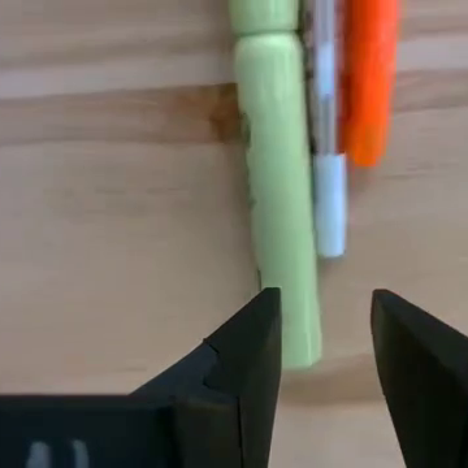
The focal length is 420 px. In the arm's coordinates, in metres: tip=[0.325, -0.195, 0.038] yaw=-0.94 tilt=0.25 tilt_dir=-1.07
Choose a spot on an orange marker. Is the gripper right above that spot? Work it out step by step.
Orange marker: pixel (363, 70)
Going straight down, the gripper lands at: (309, 269)
Error right in the image ~ 0.017 m
Error up in the image ~ 0.057 m
Image right, in the arm's axes = (cos(yaw), sin(yaw)) = (cos(-0.94), sin(-0.94)) = (0.590, -0.808)
Image up, in the arm's axes = (-sin(yaw), cos(yaw)) = (0.808, 0.590)
Move = error right * image right + error up * image up = 0.017 * (0.590, -0.808) + 0.057 * (0.808, 0.590) = (0.056, 0.020) m
Goal = tip + move = (0.325, -0.195) + (0.056, 0.020) = (0.381, -0.175) m
Distance to move = sqrt(0.056**2 + 0.020**2) = 0.059 m
Lined up (within 0.02 m)? 0.059 >= 0.02, so no
